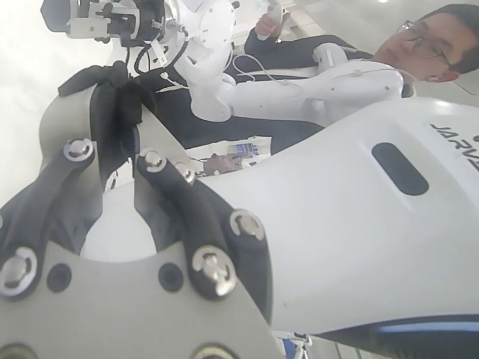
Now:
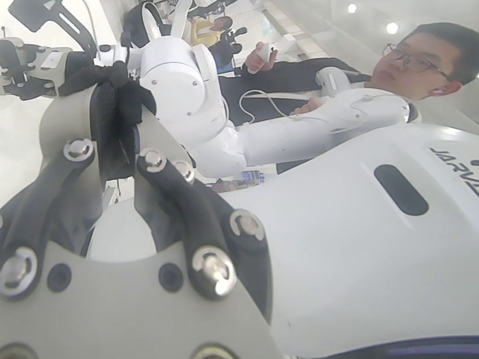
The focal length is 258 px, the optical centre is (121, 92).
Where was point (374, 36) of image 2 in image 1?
[366, 5]
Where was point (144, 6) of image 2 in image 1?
out of view
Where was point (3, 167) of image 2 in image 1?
out of view
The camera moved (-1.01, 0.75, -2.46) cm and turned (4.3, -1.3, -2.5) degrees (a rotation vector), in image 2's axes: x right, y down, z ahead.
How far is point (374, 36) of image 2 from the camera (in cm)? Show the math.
Match in image 1: (366, 5)
Lens distortion: small
Without the rotation = (366, 5) rotated by (-4.3, 1.3, 2.5) degrees = (375, 35)
Parallax in x = 375 - 374 = 1 px, too small to triangulate
Estimated depth ≈ 429.7 cm
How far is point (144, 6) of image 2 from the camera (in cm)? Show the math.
Match in image 1: out of view, so can't triangulate
Estimated depth ≈ 275.4 cm
